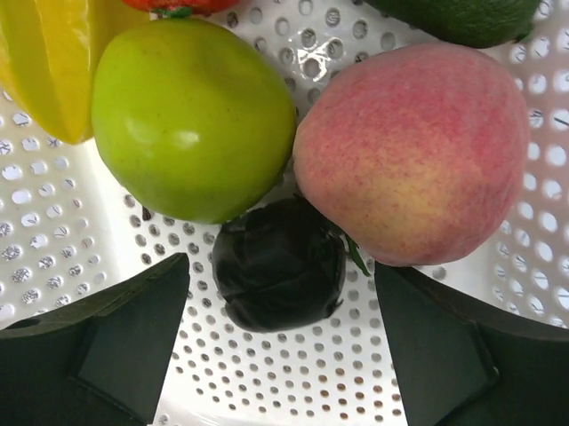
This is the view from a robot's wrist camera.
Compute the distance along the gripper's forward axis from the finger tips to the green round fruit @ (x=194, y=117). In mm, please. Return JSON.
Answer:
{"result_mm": 7}
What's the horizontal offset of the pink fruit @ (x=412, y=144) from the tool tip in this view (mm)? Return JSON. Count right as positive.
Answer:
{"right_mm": 34}
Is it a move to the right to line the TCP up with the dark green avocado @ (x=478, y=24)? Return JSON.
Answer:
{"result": true}
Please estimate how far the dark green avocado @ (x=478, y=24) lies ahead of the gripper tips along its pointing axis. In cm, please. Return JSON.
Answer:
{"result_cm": 2.8}
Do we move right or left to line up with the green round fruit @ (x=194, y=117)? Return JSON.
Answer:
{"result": "left"}
